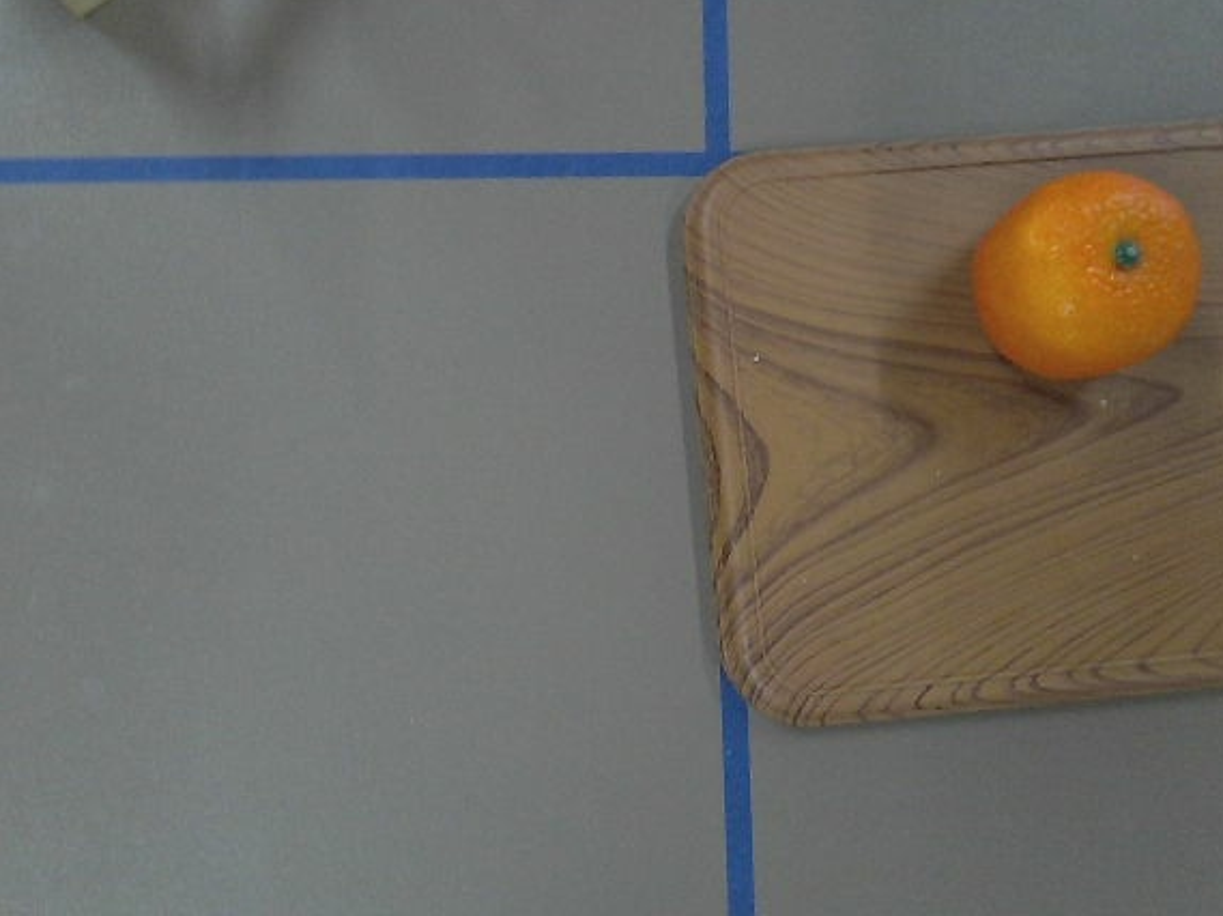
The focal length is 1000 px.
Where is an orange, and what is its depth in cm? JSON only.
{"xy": [1086, 272], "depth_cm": 33.2}
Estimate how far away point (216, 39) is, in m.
0.40
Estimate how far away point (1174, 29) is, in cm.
40.9
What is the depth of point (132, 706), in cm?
37.3
